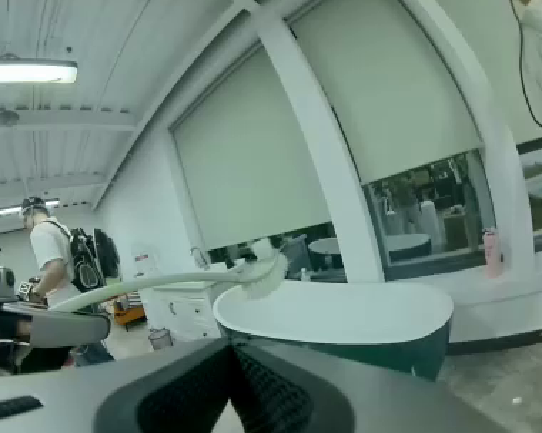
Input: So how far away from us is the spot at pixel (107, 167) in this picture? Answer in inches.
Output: 126.7 in.
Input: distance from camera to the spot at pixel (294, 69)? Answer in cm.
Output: 135.0 cm.
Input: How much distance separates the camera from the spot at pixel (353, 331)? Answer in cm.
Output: 120.6 cm.
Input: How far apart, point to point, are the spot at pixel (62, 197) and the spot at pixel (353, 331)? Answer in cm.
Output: 522.4 cm.
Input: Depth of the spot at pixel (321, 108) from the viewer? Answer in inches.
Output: 51.6 in.
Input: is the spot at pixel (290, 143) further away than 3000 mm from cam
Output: Nope.
